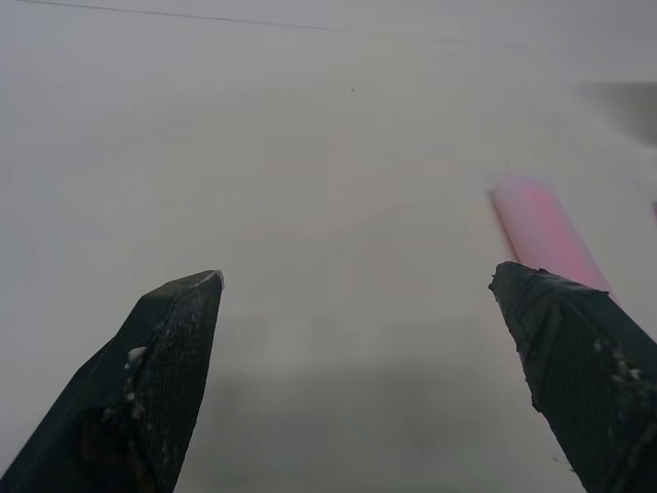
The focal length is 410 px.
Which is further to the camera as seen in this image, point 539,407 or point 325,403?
point 325,403

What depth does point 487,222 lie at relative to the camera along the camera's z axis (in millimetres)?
181

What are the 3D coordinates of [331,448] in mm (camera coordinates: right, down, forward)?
(1, 56, 112)

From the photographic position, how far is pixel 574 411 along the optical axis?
0.071 meters

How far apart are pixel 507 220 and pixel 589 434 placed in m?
0.119

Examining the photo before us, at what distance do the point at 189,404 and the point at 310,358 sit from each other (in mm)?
56

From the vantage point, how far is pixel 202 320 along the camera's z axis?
0.087m

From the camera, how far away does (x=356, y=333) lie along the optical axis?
0.137m

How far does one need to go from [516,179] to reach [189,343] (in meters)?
0.177

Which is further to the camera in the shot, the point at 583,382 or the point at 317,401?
the point at 317,401

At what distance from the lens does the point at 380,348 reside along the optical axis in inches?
5.25

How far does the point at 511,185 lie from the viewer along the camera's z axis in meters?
0.190

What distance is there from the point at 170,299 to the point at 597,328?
0.074 metres

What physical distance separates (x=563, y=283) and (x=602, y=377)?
0.82 inches

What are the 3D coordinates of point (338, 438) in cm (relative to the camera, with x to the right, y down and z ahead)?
(0.3, 5.4, 11.5)

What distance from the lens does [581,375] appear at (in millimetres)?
69

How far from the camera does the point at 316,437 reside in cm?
11.3

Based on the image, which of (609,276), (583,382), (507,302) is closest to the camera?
(583,382)

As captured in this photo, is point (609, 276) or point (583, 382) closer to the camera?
point (583, 382)

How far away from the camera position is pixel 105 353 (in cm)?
6.3

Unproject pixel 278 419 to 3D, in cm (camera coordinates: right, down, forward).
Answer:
(-1.4, 4.8, 11.2)

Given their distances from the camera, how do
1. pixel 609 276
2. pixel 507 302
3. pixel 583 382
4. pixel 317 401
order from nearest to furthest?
pixel 583 382
pixel 507 302
pixel 317 401
pixel 609 276
